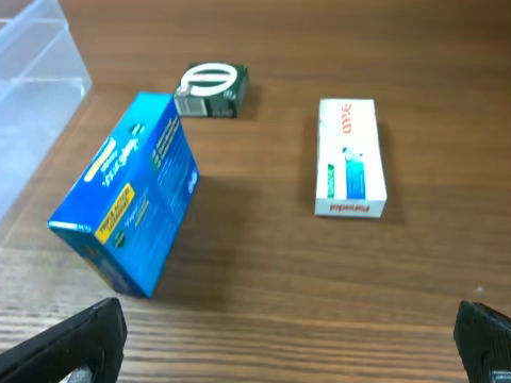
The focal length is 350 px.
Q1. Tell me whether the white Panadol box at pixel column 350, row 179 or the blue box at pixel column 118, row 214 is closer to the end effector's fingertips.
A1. the blue box

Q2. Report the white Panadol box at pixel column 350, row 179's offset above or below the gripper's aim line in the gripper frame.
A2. 1.1 inches down

